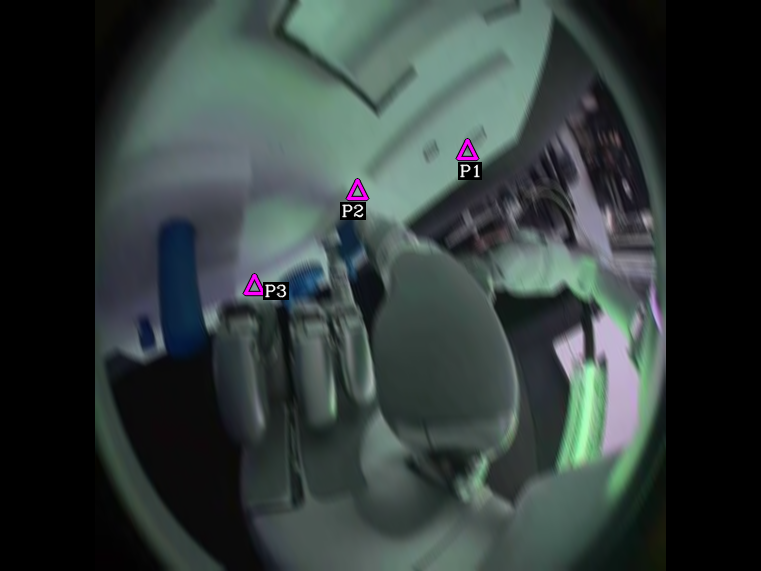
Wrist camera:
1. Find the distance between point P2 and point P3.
0.125 meters
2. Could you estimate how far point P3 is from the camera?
0.136 meters
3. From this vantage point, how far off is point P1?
0.118 meters
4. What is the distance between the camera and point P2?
0.113 meters
